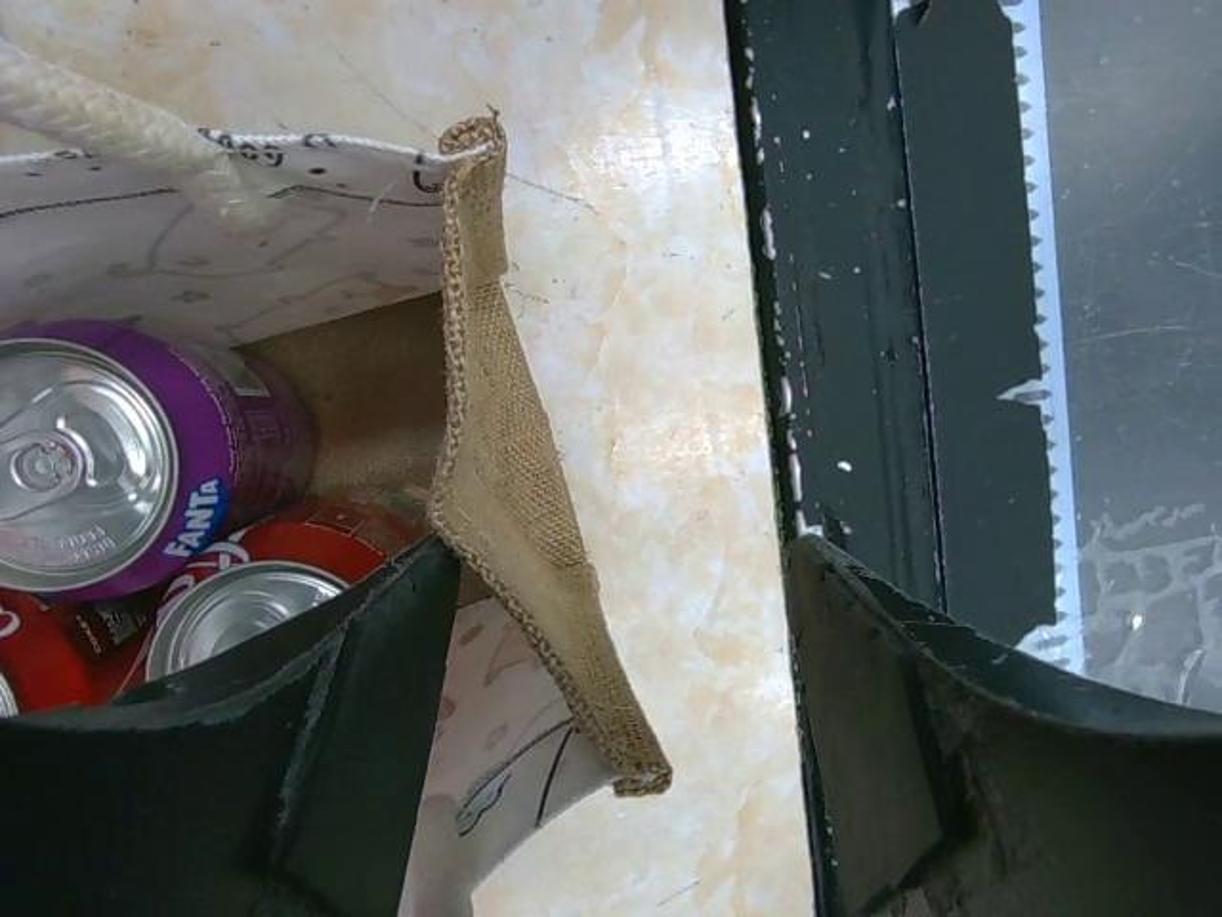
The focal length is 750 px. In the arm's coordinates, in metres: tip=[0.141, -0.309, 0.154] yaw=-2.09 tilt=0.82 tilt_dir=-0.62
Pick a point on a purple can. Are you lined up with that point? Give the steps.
Purple can: pixel (146, 447)
Spot straight below the gripper: (588, 489)
Gap right in the image ≈ -0.102 m
Gap up in the image ≈ 0.021 m
Image right, in the arm's axes = (cos(yaw), sin(yaw)) = (cos(-2.09), sin(-2.09)) = (-0.496, -0.868)
Image up, in the arm's axes = (-sin(yaw), cos(yaw)) = (0.868, -0.496)
Move = gap right · image right + gap up · image up = -0.102 · (-0.496, -0.868) + 0.021 · (0.868, -0.496) = (0.069, 0.078) m
Target = tip + move = (0.141, -0.309) + (0.069, 0.078) = (0.210, -0.231) m
Distance to move = √(0.069² + 0.078²) = 0.104 m
Lined up (within 0.02 m)? 0.104 ≥ 0.02, so no
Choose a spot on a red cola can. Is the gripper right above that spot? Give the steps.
Red cola can: pixel (277, 568)
Spot straight below the gripper: (588, 489)
Gap right in the image ≈ -0.075 m
Gap up in the image ≈ -0.005 m
Image right, in the arm's axes = (cos(yaw), sin(yaw)) = (cos(-2.09), sin(-2.09)) = (-0.496, -0.868)
Image up, in the arm's axes = (-sin(yaw), cos(yaw)) = (0.868, -0.496)
Move = gap right · image right + gap up · image up = -0.075 · (-0.496, -0.868) + (-0.005) · (0.868, -0.496) = (0.033, 0.068) m
Target = tip + move = (0.141, -0.309) + (0.033, 0.068) = (0.174, -0.241) m
Distance to move = √(0.033² + 0.068²) = 0.076 m
Lined up (within 0.02 m)? 0.076 ≥ 0.02, so no
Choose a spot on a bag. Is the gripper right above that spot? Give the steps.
Bag: pixel (277, 247)
Spot straight below the gripper: (588, 489)
Gap right in the image ≈ -0.082 m
Gap up in the image ≈ 0.072 m
Image right, in the arm's axes = (cos(yaw), sin(yaw)) = (cos(-2.09), sin(-2.09)) = (-0.496, -0.868)
Image up, in the arm's axes = (-sin(yaw), cos(yaw)) = (0.868, -0.496)
Move = gap right · image right + gap up · image up = -0.082 · (-0.496, -0.868) + 0.072 · (0.868, -0.496) = (0.103, 0.035) m
Target = tip + move = (0.141, -0.309) + (0.103, 0.035) = (0.244, -0.274) m
Distance to move = √(0.103² + 0.035²) = 0.109 m
Lined up (within 0.02 m)? 0.109 ≥ 0.02, so no
